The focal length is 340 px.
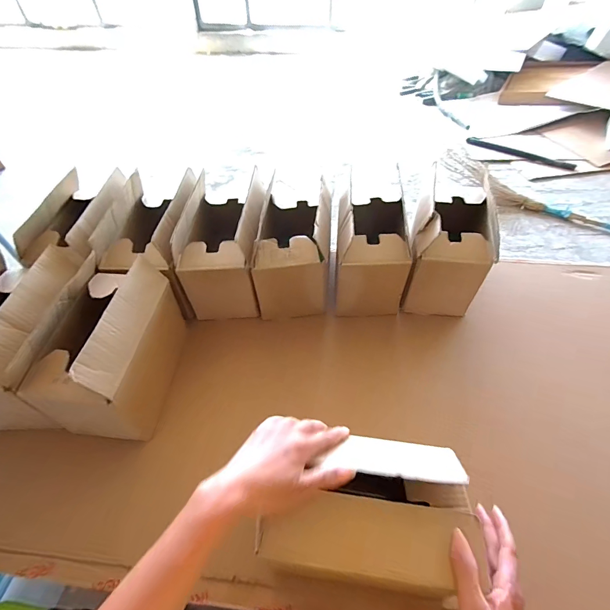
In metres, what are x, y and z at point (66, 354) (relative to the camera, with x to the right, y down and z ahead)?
(-0.335, 0.069, 0.480)

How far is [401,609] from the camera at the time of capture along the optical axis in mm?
434

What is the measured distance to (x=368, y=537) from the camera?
38.6cm

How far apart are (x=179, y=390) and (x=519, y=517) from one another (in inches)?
29.86

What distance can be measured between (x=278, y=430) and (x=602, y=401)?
0.742 metres

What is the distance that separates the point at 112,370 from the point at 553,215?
248.9cm

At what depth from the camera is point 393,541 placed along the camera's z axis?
37.8cm

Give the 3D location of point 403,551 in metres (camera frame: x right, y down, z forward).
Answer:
(0.106, 0.266, 0.369)

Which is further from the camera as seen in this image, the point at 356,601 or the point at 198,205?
the point at 198,205

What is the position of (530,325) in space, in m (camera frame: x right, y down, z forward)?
(0.544, 0.050, 0.827)

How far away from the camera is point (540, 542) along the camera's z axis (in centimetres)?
69.2

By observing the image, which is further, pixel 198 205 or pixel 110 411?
pixel 198 205

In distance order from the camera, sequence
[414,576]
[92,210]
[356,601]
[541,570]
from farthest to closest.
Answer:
[541,570], [92,210], [356,601], [414,576]

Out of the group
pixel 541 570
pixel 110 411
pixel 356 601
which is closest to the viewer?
pixel 356 601

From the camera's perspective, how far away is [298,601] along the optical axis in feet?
1.444

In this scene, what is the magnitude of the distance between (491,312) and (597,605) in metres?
0.560

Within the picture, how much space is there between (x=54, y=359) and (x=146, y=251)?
0.771 ft

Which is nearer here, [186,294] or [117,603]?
[117,603]

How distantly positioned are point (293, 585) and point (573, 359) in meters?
0.751

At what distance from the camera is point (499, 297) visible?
831 mm

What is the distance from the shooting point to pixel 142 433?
1.852 feet

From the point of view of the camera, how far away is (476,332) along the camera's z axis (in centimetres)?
85.8

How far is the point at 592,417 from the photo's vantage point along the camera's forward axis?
0.709 m
